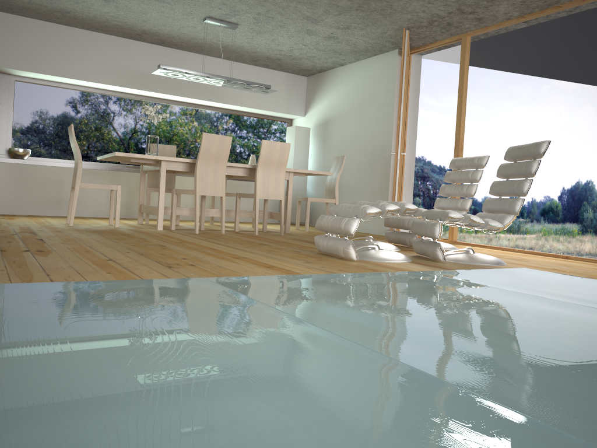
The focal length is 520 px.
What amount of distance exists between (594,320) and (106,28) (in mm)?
6478

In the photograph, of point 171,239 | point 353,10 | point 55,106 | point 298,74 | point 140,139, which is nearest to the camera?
point 171,239

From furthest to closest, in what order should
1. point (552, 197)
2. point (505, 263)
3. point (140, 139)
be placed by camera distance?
point (140, 139), point (552, 197), point (505, 263)

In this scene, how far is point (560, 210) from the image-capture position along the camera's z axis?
16.3ft

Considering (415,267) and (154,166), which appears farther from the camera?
(154,166)

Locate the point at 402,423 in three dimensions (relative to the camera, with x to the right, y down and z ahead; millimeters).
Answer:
(194, 402, 966)

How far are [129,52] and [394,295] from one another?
603 cm

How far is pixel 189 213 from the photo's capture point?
5.97 m

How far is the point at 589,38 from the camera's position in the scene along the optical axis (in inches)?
189

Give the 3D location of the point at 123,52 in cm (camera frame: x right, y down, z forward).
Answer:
(-238, -213, 703)

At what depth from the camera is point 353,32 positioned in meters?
6.21

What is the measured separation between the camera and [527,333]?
5.74 ft

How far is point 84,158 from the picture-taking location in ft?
23.7

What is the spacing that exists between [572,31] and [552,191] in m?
1.53

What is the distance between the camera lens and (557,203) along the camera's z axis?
16.3 ft

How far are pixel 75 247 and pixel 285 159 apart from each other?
2.72m

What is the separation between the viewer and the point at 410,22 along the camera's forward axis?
227 inches

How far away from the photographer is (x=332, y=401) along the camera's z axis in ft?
3.45

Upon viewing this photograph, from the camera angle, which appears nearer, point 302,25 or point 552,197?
point 552,197

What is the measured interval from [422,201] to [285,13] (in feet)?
54.0

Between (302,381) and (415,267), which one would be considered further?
(415,267)

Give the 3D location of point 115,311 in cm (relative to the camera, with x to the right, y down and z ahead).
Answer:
(-60, 34, 170)

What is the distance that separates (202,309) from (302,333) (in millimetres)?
430
